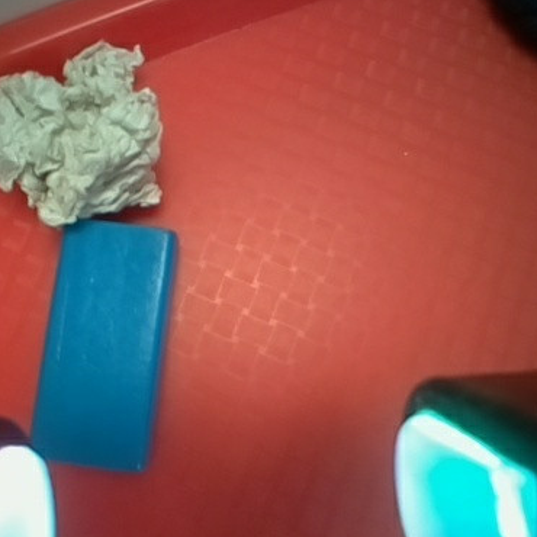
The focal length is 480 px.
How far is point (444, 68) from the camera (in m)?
0.147
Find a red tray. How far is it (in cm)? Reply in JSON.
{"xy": [399, 203], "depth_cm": 14.0}
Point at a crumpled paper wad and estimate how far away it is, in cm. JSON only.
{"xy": [67, 129], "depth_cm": 11.5}
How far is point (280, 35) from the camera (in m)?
0.147
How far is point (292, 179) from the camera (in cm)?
14.0
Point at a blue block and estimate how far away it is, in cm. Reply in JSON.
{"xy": [106, 344], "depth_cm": 11.9}
